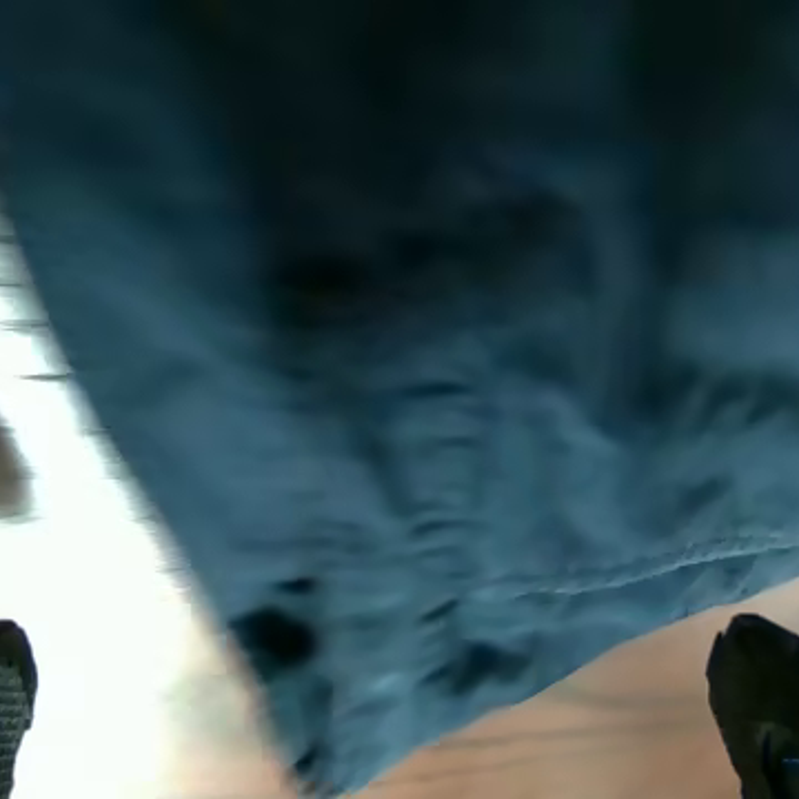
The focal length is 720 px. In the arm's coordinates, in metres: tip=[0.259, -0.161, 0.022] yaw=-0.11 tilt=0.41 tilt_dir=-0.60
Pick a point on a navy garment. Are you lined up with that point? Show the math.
Navy garment: at (558, 291)
Going straight down, the gripper lands at: (297, 492)
Gap right in the picture ≈ 0.044 m
Gap up in the picture ≈ 0.029 m
Picture right, in the arm's axes = (cos(yaw), sin(yaw)) = (cos(-0.11), sin(-0.11)) = (0.994, -0.110)
Picture up, in the arm's axes = (-sin(yaw), cos(yaw)) = (0.110, 0.994)
Move = gap right × picture right + gap up × picture up = 0.044 × (0.994, -0.110) + 0.029 × (0.110, 0.994) = (0.047, 0.024) m
Target = tip + move = (0.259, -0.161) + (0.047, 0.024) = (0.306, -0.137) m
Length of the move = √(0.047² + 0.024²) = 0.053 m
Lined up (within 0.02 m)? 0.053 ≥ 0.02, so no
